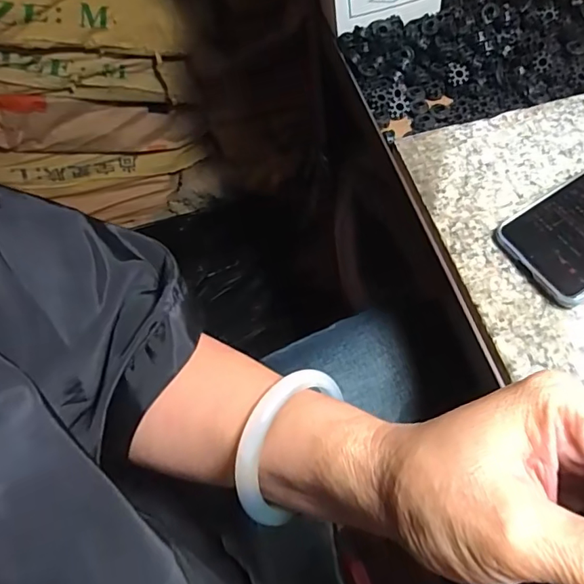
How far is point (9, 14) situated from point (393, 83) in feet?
2.448

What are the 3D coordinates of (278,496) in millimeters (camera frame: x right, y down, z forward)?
(-4, 91, 242)

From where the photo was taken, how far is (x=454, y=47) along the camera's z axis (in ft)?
1.477

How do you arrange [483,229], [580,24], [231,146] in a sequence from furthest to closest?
[231,146] > [580,24] > [483,229]

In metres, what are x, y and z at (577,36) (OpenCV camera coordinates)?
(0.289, -0.258, 0.457)

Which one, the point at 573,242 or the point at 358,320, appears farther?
the point at 358,320

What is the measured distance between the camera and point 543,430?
0.538 feet

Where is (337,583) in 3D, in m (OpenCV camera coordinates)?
(0.041, 0.240, 0.449)

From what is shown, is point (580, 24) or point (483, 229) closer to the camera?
point (483, 229)

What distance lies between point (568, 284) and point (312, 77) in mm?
879

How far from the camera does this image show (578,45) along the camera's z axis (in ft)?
1.475

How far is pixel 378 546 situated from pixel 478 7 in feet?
2.314

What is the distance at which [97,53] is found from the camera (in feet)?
3.119

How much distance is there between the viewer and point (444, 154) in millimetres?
394

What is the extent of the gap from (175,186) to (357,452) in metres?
1.205

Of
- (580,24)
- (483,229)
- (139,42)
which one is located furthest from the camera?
(139,42)

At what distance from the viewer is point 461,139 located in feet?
1.313

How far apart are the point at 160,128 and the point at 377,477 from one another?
44.14 inches

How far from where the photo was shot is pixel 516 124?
1.319ft

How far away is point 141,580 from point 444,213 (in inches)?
11.27

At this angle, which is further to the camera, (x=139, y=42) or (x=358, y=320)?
(x=139, y=42)

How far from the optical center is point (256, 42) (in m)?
0.958

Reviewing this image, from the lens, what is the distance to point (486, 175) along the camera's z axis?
379 mm
